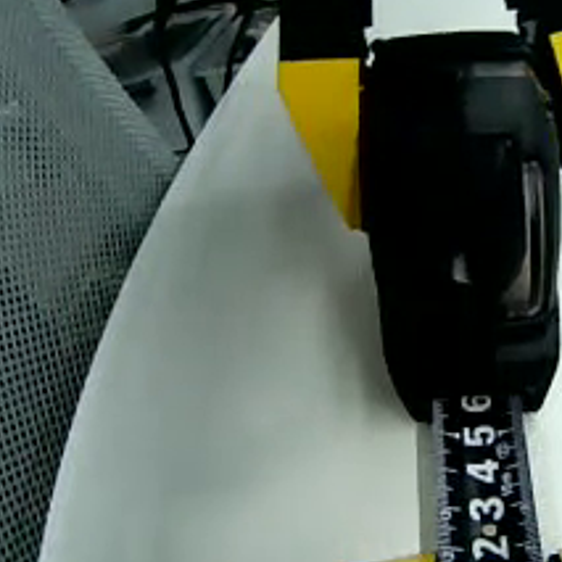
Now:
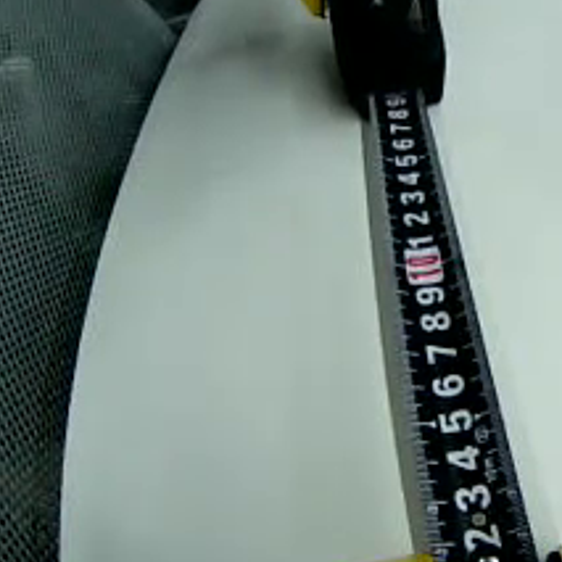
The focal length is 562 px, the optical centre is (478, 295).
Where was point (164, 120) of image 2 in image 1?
[133, 319]
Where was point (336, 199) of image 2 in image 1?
out of view
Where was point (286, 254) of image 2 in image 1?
out of view
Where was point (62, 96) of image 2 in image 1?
out of view
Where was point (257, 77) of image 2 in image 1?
[262, 277]
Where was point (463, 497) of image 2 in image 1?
moved
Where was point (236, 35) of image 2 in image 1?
[248, 180]
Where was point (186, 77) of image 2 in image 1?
[172, 244]
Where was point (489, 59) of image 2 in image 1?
out of view
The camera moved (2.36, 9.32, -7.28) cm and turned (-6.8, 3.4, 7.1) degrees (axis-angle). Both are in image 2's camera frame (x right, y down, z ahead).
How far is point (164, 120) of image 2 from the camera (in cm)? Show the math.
Match in image 1: (133, 319)
Lens distortion: too large to triangulate
Estimated depth ≈ 24.3 cm
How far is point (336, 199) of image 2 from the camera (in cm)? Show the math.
Match in image 1: out of view, so can't triangulate
Estimated depth ≈ 20.0 cm
